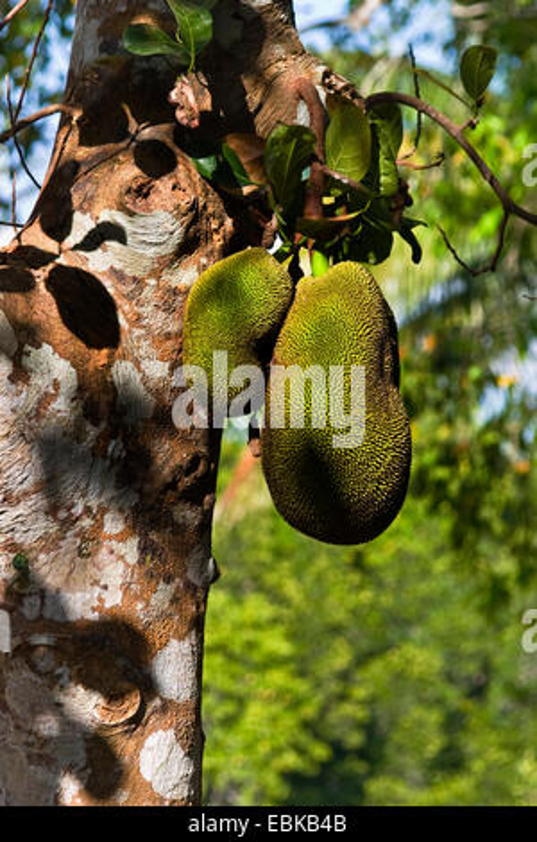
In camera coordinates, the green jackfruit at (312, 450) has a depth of 1.94 m.
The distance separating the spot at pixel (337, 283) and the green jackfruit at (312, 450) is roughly 0.22 m.
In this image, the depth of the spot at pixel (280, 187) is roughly 2.04 m.
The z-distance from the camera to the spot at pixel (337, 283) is 2.00 m.
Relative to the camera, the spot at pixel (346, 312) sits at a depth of 1.97 m.
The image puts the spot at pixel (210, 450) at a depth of 1.96 m.
